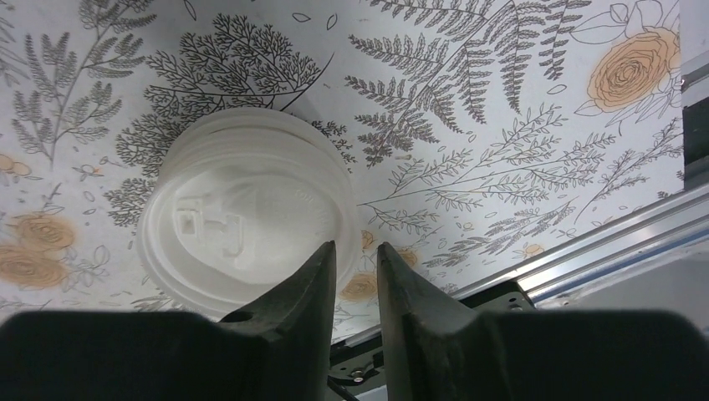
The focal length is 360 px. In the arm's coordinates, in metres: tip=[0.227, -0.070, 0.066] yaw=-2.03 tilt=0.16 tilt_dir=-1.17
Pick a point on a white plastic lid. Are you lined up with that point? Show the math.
White plastic lid: at (249, 204)
Where the gripper would land: (350, 206)
Offset right in the image ~ -0.044 m
Offset up in the image ~ 0.010 m
Image right, in the arm's axes = (cos(yaw), sin(yaw)) = (cos(-2.03), sin(-2.03)) = (-0.443, -0.896)
Image up, in the arm's axes = (-sin(yaw), cos(yaw)) = (0.896, -0.443)
Move = offset right * image right + offset up * image up = -0.044 * (-0.443, -0.896) + 0.010 * (0.896, -0.443) = (0.028, 0.035) m
New position = tip + move = (0.227, -0.070) + (0.028, 0.035) = (0.255, -0.035) m
Length of the move = sqrt(0.028**2 + 0.035**2) = 0.045 m
Lined up (within 0.02 m)? 0.045 >= 0.02, so no
